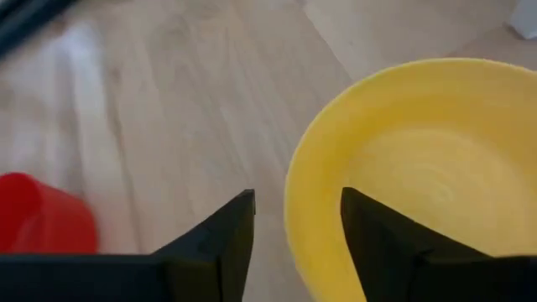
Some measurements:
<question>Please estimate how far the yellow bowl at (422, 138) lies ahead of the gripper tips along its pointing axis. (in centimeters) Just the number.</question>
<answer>4.0</answer>
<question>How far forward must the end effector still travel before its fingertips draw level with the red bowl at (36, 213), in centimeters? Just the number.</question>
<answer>10.7</answer>
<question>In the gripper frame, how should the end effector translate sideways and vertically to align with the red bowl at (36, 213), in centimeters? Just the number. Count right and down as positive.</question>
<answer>[-21.7, 7.7]</answer>
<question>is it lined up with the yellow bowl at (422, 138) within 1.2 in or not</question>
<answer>No.</answer>
